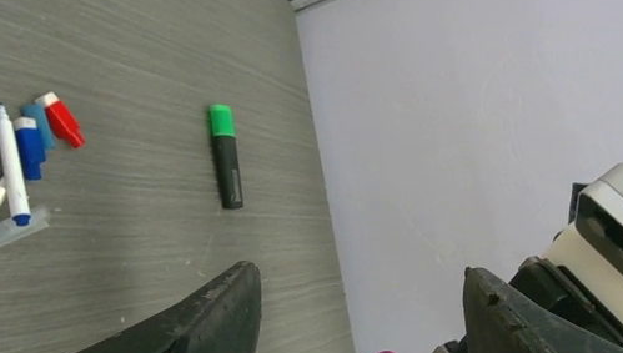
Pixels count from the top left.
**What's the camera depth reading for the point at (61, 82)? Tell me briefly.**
Roughly 42.0cm.

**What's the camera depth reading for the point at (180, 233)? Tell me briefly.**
Roughly 48.5cm.

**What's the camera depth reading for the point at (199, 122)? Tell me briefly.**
Roughly 54.9cm.

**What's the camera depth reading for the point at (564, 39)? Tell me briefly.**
Roughly 66.1cm.

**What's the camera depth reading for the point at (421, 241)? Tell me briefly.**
Roughly 71.6cm.

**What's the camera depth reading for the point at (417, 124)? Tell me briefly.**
Roughly 73.8cm.

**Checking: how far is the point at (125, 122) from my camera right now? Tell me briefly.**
Around 46.4cm.

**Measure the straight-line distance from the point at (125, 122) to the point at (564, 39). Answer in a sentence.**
They're about 52.6cm apart.

